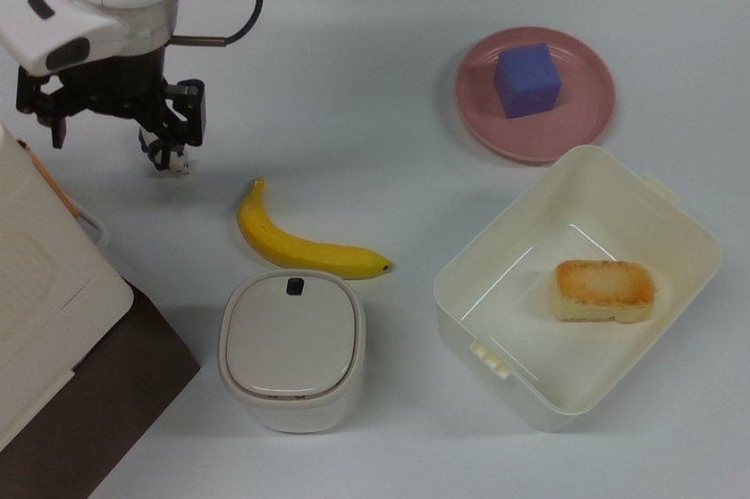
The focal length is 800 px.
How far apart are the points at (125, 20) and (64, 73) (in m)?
0.120
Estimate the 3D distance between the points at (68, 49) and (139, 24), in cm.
5.1
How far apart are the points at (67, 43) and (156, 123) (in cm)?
14.9
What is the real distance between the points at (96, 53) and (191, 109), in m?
0.115
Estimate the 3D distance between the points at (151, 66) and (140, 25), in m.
0.059
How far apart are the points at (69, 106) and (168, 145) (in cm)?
8.7
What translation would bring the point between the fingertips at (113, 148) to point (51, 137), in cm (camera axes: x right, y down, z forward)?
-4.6, -0.8, -2.4
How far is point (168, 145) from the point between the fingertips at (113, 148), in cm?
6.3
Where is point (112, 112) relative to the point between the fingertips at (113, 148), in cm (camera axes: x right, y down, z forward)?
2.1, -2.3, -5.8
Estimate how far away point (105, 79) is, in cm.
60.3
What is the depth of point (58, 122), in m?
0.690
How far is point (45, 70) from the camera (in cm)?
54.3
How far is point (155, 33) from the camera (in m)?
0.574
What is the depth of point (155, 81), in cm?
63.6
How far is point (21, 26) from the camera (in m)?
0.530
